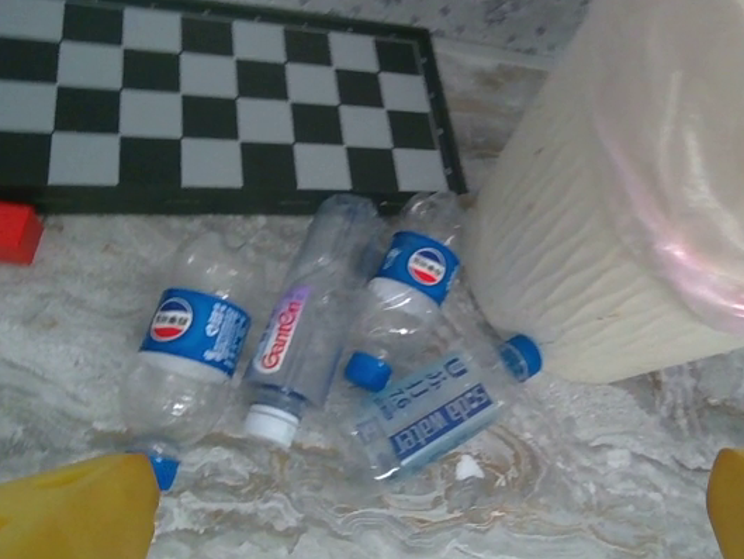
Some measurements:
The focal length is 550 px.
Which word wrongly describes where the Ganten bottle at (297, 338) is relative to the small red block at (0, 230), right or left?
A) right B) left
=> B
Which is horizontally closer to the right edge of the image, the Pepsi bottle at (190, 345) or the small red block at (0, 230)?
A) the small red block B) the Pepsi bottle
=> B
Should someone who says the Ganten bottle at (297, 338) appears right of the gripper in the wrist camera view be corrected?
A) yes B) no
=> A
